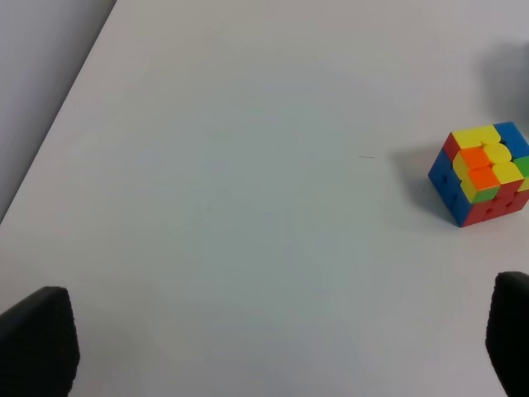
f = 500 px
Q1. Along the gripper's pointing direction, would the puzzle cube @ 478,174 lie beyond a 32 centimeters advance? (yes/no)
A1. No.

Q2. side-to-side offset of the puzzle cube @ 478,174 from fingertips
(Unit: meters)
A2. Estimate: 0.156 meters to the right.

